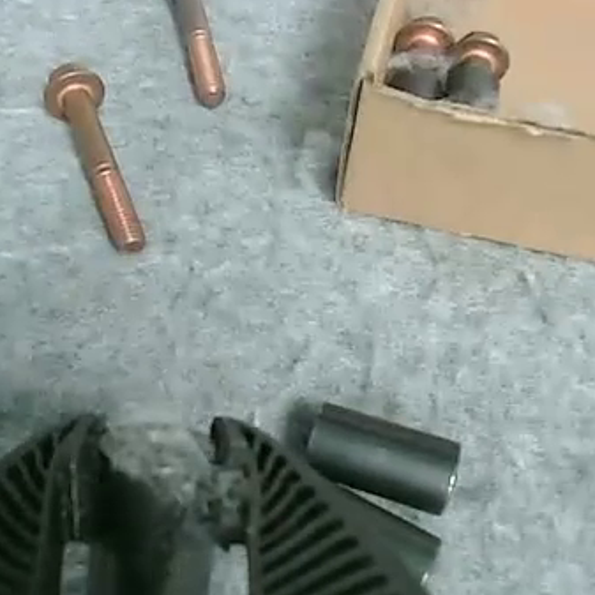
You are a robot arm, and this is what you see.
<question>How long is the loose sleeve at (384, 458) from one end to the other (cm)? Reply in plain English.</question>
<answer>End to end, the loose sleeve at (384, 458) spans about 4.1 centimetres.</answer>
<question>Please work out how wide the loose sleeve at (384, 458) is. (in cm) Reply in plain English.</question>
<answer>The physical width of the loose sleeve at (384, 458) comes out to 1.7 centimetres.</answer>
<question>Please report the distance between the lens and the loose sleeve at (384, 458). (in cm) Reply in plain English.</question>
<answer>The range from the camera to the loose sleeve at (384, 458) is 17.9 centimetres.</answer>
<question>Depth check: which is nearer the camera, the black sleeve at (145, 560) or the loose bolts? Reply in plain English.</question>
<answer>Checking the black sleeve at (145, 560) against the loose bolts, the one with less depth is the black sleeve.</answer>
